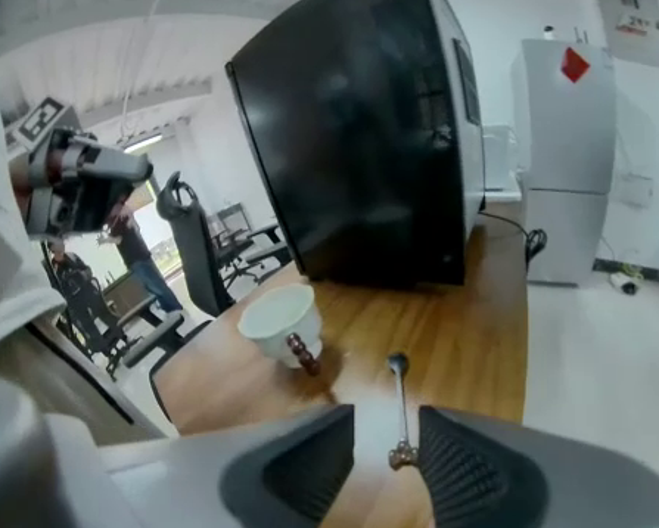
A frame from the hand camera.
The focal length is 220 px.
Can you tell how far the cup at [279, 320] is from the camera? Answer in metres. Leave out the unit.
0.325

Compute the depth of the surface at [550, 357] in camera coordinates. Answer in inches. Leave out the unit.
26.2

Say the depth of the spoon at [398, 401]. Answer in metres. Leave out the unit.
0.193

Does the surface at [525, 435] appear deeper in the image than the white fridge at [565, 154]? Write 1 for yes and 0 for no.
0

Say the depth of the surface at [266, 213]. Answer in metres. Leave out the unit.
3.518

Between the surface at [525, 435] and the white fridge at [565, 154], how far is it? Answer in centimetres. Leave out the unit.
148.5

